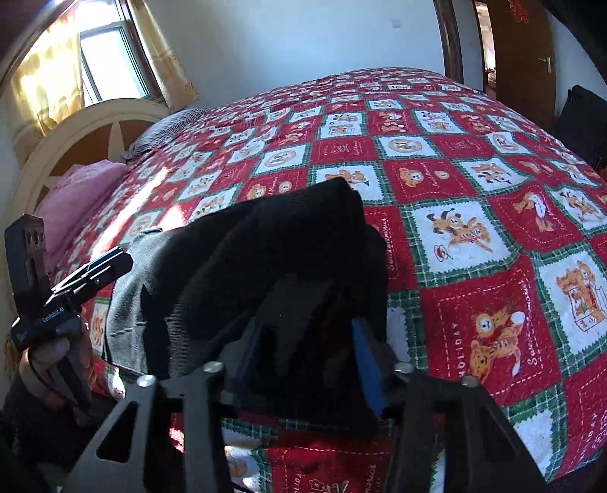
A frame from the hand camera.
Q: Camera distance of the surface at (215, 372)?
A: 7.0 centimetres
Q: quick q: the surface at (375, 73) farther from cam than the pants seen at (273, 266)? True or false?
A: true
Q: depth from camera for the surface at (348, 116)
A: 41.9 centimetres
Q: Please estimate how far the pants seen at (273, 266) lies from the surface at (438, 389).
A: 10.2 centimetres
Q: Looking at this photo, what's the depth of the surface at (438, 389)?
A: 6.0 centimetres
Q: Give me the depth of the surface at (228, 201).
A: 30.0 centimetres
